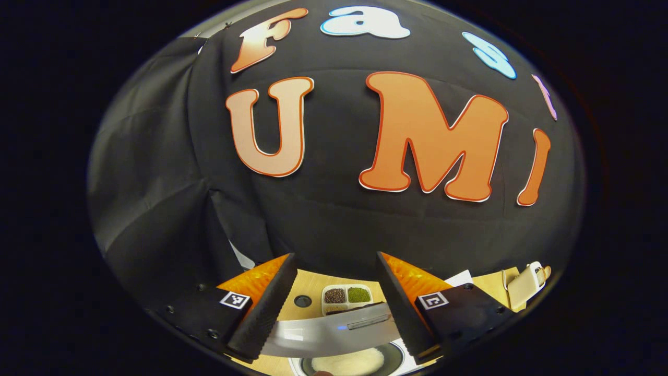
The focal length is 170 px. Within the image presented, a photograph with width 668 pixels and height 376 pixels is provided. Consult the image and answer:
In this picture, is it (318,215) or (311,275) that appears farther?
(311,275)

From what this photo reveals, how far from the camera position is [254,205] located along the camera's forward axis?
649 mm

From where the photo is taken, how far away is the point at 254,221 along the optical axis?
28.82 inches

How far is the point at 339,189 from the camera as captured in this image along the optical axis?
0.417 metres

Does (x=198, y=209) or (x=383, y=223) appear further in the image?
(x=198, y=209)

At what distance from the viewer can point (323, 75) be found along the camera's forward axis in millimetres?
290

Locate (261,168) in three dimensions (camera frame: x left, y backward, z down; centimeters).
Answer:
(22.0, -47.7, -7.1)

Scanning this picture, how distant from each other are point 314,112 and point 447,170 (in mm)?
338

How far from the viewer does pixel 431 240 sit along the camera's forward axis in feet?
1.326

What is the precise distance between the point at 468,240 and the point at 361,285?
0.395 m

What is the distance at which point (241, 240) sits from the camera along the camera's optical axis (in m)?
0.734

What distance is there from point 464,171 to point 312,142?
1.224 ft

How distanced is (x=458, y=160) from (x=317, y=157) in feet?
1.107

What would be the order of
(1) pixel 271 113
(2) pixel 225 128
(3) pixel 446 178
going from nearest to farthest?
(3) pixel 446 178, (1) pixel 271 113, (2) pixel 225 128

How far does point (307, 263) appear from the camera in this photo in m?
0.640

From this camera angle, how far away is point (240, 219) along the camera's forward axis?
699 mm

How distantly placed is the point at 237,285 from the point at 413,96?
41.0cm

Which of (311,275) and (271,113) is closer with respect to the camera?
(271,113)

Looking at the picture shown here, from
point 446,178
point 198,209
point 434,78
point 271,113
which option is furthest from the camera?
point 198,209

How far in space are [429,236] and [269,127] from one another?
55.9cm

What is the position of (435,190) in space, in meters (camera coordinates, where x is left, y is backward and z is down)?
(-0.244, -0.343, 0.005)

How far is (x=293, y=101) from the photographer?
336 millimetres

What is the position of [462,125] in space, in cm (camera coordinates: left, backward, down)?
(-28.2, -25.6, -15.7)
